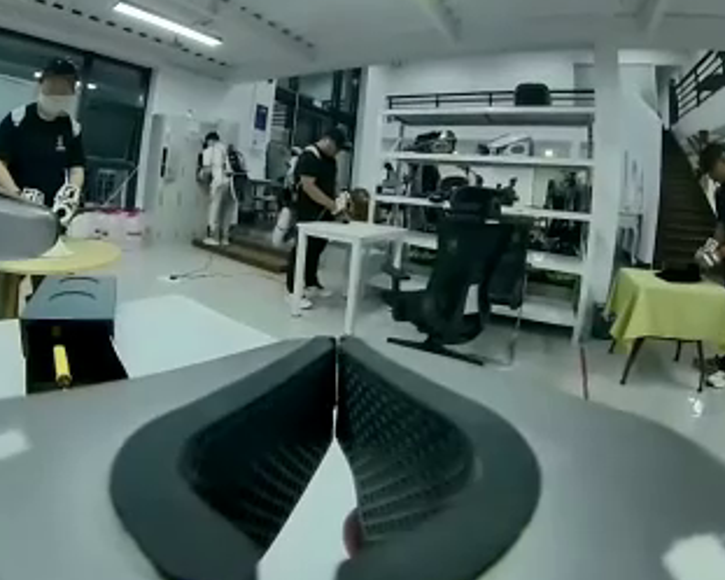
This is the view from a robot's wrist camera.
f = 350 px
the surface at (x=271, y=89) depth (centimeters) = 468.8
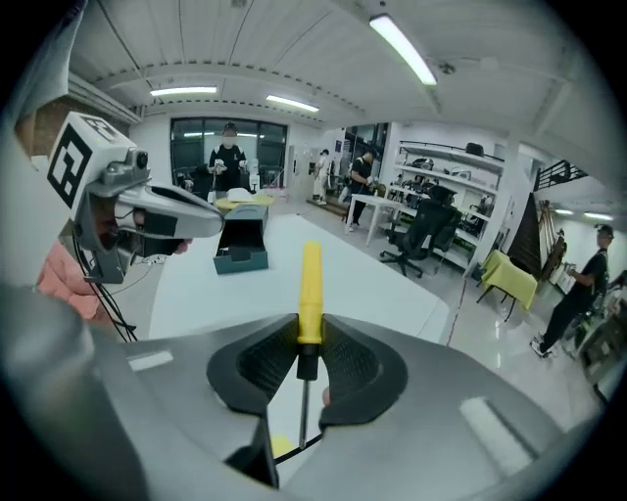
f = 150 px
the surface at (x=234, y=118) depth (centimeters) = 339.4
